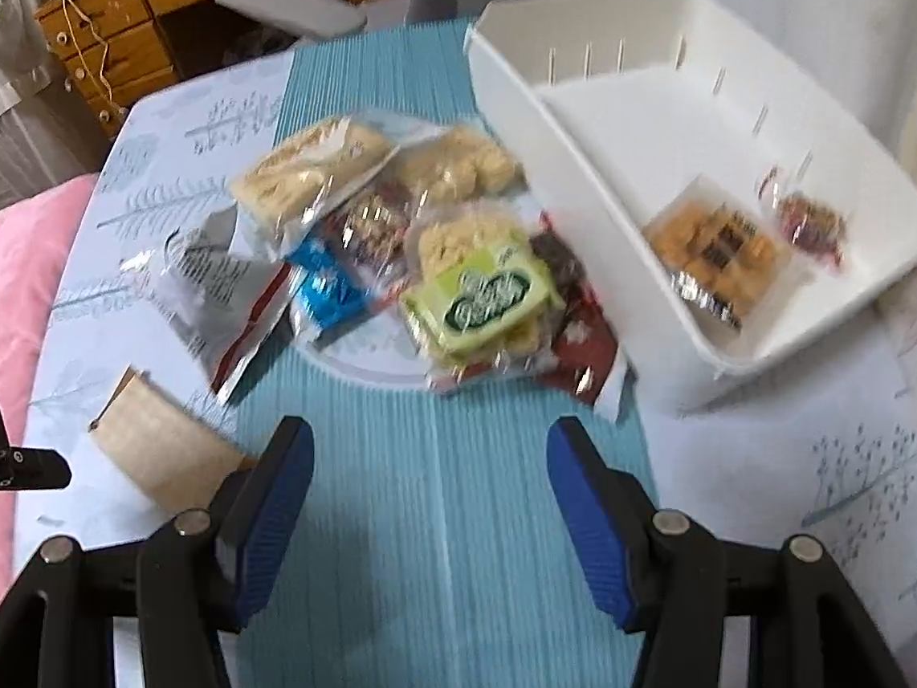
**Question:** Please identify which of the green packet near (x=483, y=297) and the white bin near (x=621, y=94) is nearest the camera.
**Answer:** the green packet

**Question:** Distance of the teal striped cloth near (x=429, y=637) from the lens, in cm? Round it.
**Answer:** ~20 cm

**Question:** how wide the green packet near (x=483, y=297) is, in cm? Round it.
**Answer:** ~4 cm

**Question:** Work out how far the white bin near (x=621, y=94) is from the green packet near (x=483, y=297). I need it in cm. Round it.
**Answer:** ~29 cm

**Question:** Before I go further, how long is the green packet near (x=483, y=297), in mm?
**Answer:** ~66 mm

